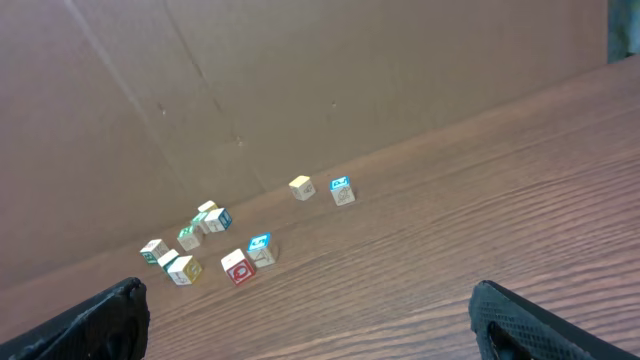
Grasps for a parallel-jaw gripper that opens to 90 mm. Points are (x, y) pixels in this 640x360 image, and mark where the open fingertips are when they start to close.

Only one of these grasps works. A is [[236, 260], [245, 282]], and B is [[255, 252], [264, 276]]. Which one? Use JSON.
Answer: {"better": "A", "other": "slips"}

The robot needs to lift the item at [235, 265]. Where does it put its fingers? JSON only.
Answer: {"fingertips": [[229, 294], [250, 251]]}

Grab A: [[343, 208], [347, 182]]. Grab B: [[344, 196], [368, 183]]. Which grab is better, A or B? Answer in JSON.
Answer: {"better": "A", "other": "finger_hits_object"}

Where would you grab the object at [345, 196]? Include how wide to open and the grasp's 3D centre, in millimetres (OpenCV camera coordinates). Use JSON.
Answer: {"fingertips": [[329, 200], [360, 189]], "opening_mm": 51, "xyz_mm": [43, 25, 500]}

